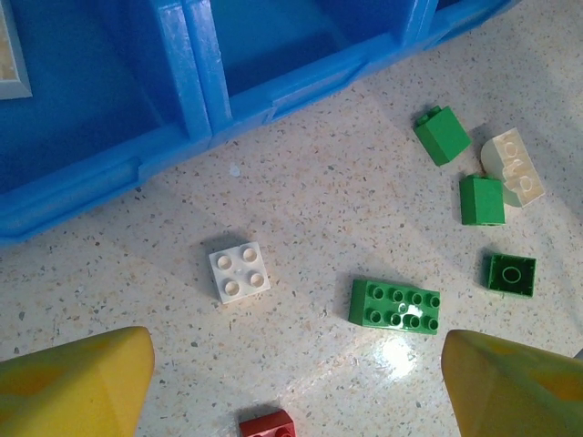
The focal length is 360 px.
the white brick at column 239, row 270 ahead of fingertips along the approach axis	11.1 centimeters
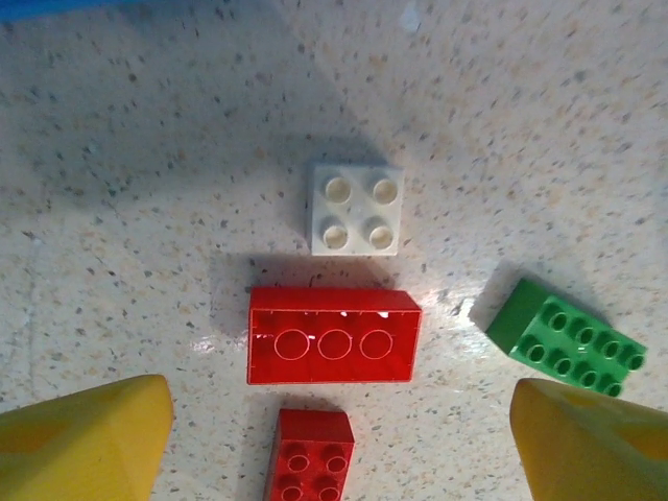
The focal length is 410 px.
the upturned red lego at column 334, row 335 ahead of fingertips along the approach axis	5.6 centimeters
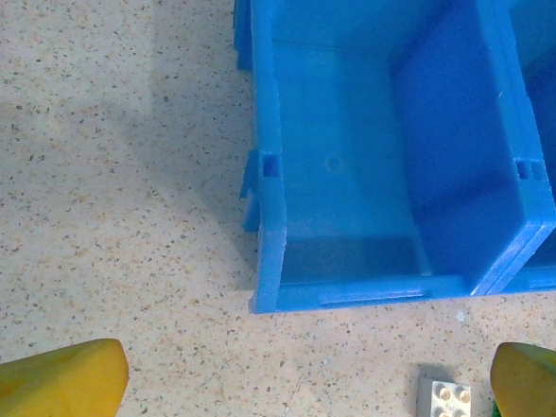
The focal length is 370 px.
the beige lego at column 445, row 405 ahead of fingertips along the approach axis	10.6 centimeters
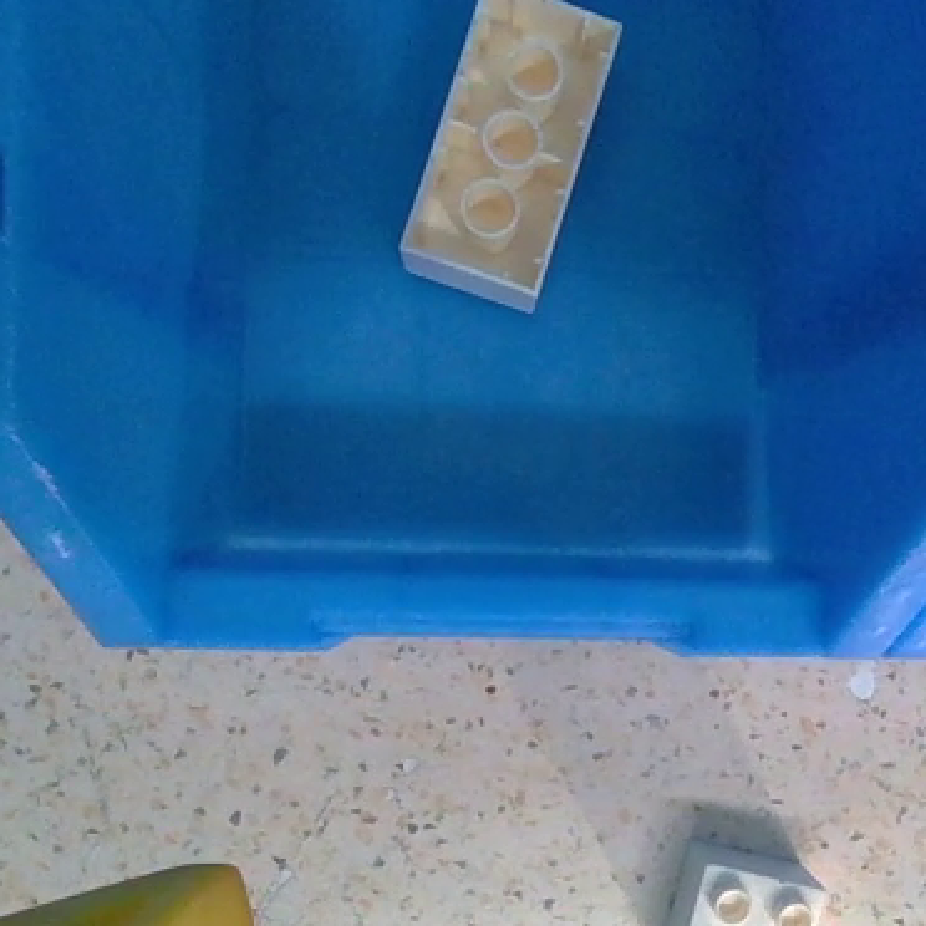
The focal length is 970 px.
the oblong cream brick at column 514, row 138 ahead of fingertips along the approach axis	16.5 centimeters
